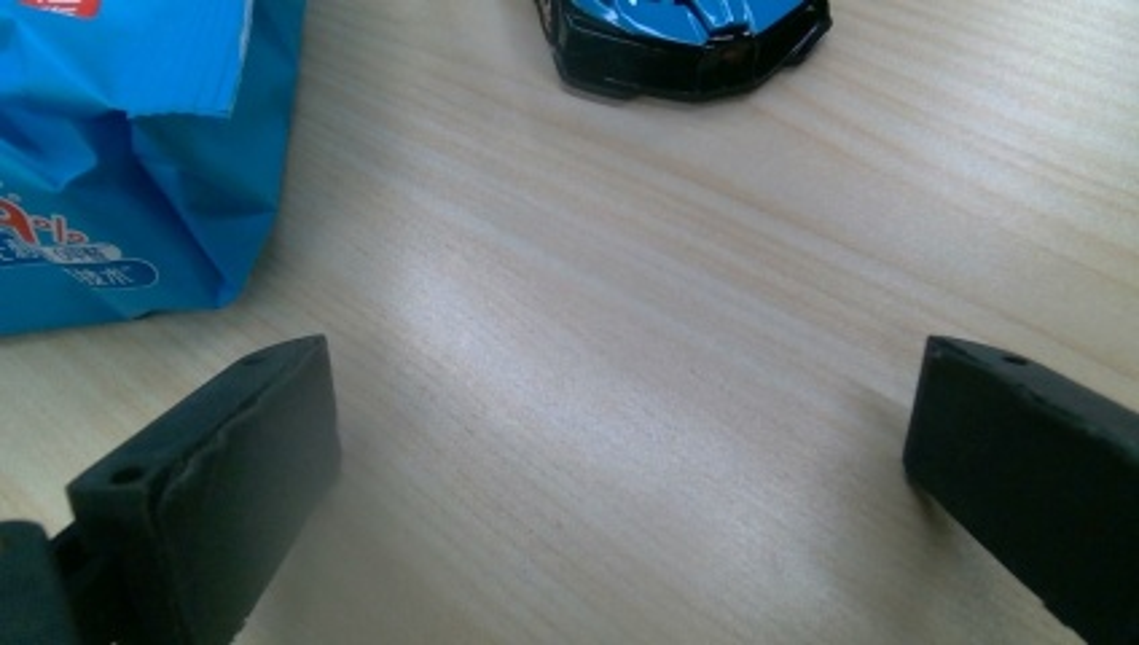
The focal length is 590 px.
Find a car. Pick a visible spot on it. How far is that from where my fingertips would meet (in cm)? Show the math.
Where the fingertips would meet: pixel (615, 355), depth ≈ 11.2 cm
Car: pixel (689, 49), depth ≈ 12.3 cm
Ahead = object depth − fingertip depth = 12.3 − 11.2 = 1.1 cm
Right of the fingertips ≈ 1.6 cm
Down from the fingertips ≈ -6.4 cm
Straight-line distance = √(ahead² + right² + down²) = √(1.1² + 1.6² + (-6.4)²) = 6.7 cm
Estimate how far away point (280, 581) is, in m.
0.09
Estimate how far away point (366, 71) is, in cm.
13.6
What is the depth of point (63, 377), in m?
0.10
